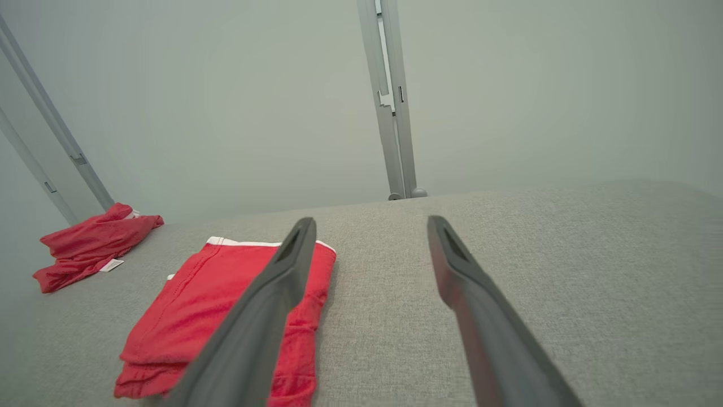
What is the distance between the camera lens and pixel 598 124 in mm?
599

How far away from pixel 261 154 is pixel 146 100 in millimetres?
347

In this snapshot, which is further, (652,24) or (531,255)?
(652,24)

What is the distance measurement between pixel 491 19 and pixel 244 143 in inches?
25.52

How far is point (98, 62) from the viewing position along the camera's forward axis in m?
0.709

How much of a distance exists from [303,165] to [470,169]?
43.7 centimetres

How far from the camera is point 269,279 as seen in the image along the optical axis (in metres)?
0.078

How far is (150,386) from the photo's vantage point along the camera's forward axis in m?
0.195

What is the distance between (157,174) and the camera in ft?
2.792

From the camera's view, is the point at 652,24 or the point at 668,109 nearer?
the point at 652,24

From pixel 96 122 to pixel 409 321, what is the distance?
1.057 metres

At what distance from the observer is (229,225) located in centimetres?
48.5

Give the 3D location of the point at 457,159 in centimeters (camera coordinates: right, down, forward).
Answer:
(24.0, -10.4, 69.2)

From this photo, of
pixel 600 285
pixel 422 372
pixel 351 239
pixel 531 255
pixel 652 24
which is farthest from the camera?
pixel 652 24

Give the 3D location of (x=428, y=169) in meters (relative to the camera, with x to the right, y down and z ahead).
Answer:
(0.174, -0.082, 0.718)

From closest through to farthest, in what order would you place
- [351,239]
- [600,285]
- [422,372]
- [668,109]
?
[422,372] < [600,285] < [351,239] < [668,109]

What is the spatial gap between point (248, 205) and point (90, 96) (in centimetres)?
53.9

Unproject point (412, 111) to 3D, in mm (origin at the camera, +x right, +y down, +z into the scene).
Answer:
(120, -213, 656)

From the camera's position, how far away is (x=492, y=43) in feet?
1.856

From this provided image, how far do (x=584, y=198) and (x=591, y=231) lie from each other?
86 mm

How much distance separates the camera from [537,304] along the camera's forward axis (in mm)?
226

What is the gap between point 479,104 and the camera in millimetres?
624

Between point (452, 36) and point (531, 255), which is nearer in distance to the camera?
point (531, 255)
